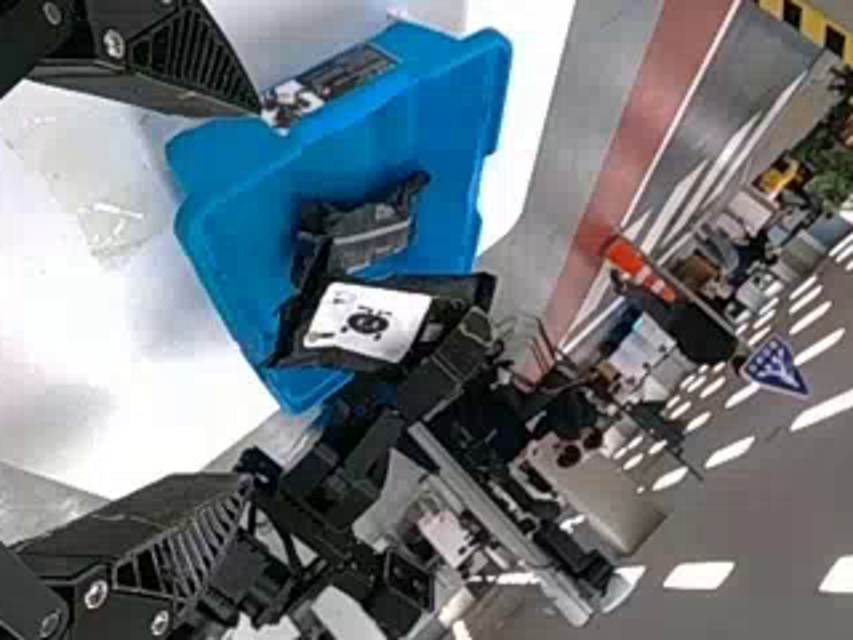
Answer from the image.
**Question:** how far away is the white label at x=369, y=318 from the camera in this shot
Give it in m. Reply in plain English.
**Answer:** The z-distance from the camera to the white label at x=369, y=318 is 0.341 meters.

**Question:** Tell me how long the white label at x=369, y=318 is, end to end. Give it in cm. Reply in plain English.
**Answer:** Tip to tip, the white label at x=369, y=318 measures about 6.0 centimeters.

